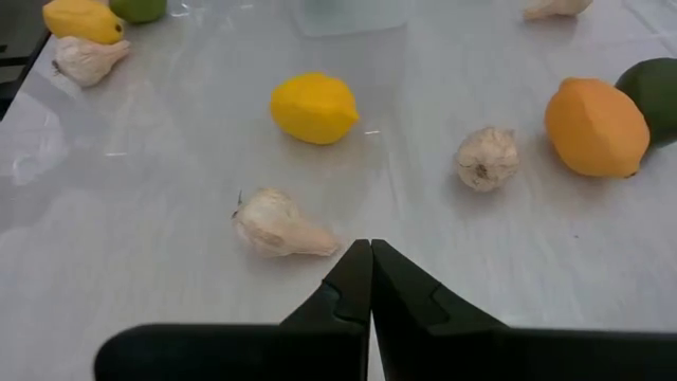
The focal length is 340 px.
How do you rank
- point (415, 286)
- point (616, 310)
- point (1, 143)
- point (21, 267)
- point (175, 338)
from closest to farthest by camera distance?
point (175, 338)
point (415, 286)
point (616, 310)
point (21, 267)
point (1, 143)

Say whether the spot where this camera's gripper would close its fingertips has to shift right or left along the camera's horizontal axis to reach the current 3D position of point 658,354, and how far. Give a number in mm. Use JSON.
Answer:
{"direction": "right", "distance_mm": 23}

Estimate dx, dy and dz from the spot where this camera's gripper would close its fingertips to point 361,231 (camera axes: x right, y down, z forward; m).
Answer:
(0.003, 0.007, 0.123)

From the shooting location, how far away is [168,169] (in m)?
0.266

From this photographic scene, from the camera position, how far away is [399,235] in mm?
229

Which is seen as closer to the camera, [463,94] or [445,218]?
[445,218]

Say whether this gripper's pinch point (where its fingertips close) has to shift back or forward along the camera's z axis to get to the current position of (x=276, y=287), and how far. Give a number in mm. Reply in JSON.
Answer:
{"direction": "forward", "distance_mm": 105}

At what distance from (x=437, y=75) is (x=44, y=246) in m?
0.332

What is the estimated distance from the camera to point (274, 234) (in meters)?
0.198

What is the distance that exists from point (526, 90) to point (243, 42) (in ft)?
0.884

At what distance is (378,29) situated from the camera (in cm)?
34.6

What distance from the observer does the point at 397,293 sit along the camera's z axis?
0.073m

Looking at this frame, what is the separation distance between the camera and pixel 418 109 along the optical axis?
287 mm

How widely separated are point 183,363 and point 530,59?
365 mm

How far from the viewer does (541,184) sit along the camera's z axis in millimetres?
244

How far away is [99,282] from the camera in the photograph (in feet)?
0.724

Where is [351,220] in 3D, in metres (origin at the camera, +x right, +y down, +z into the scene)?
(0.007, 0.019, 0.236)

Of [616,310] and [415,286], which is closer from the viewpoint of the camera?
[415,286]

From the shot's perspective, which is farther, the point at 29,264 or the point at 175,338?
the point at 29,264

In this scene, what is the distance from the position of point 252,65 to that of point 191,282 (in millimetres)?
209

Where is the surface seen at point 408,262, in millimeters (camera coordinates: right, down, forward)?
(17, 18, 87)

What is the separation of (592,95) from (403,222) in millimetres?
148

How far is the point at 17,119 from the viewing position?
30.2 cm

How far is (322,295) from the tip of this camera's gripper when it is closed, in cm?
4.3

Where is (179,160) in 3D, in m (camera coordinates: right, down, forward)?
(-0.127, -0.026, 0.271)

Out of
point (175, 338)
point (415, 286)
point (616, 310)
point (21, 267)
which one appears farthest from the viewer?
point (21, 267)

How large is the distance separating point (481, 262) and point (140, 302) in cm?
21.5
